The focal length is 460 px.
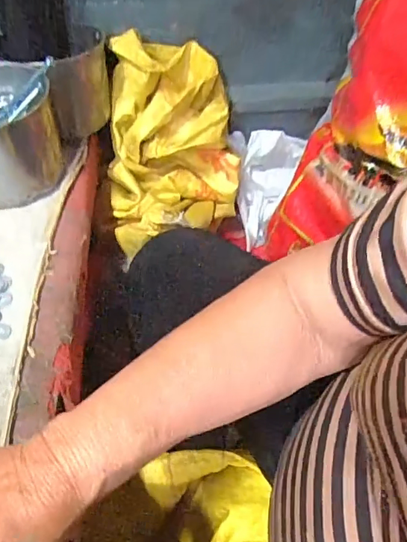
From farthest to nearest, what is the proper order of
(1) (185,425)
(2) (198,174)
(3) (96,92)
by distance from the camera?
1. (2) (198,174)
2. (3) (96,92)
3. (1) (185,425)

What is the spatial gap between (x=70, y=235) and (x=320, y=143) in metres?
0.329

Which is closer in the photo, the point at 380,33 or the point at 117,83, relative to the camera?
the point at 380,33

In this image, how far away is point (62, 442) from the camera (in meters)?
0.256

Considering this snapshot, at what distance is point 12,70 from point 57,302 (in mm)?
274

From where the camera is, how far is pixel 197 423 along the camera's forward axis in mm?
289

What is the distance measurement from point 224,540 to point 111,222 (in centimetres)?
41.4

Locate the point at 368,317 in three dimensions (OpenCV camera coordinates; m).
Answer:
(0.094, 0.030, 0.278)

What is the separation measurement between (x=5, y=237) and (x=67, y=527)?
329mm

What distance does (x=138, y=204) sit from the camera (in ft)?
2.045

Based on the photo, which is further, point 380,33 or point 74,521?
point 380,33

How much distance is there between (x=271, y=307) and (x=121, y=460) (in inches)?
5.67

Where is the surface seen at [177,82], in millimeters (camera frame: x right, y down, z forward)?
(-38, -232, 638)

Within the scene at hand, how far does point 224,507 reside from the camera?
1.459 feet

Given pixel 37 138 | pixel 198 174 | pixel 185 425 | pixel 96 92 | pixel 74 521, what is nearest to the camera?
pixel 74 521

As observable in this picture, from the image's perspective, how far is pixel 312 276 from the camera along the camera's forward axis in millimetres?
311

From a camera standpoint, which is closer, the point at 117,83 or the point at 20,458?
the point at 20,458

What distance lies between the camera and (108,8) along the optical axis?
0.635 m

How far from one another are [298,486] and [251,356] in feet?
0.396

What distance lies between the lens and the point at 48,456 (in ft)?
0.818

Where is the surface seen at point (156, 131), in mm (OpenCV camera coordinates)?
(-63, -169, 615)

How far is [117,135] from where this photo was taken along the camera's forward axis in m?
0.649

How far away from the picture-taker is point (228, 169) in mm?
668
